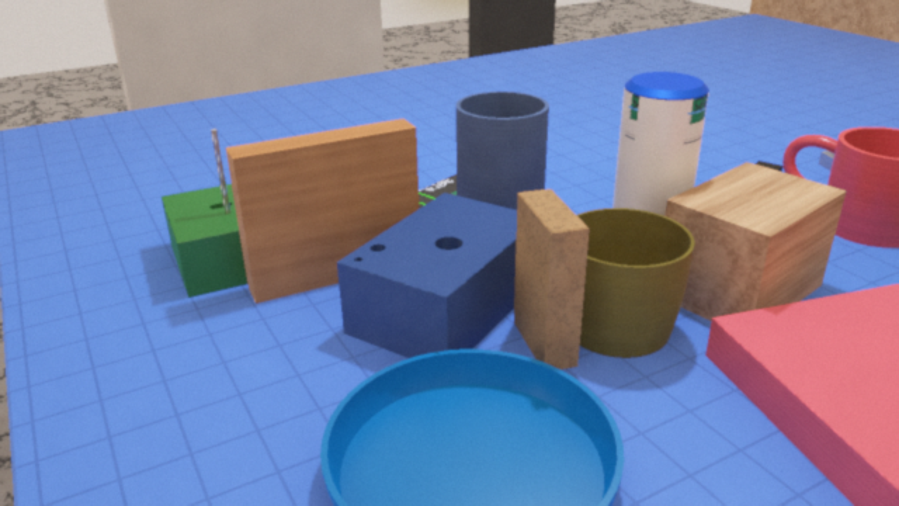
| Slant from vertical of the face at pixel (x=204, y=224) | 90° |
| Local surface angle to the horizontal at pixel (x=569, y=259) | 90° |
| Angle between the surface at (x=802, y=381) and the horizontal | 0° |
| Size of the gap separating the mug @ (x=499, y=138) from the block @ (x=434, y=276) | 3.2 centimetres |
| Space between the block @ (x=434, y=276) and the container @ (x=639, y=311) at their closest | 2.7 centimetres |
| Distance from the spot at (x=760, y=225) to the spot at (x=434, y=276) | 19.4 centimetres |
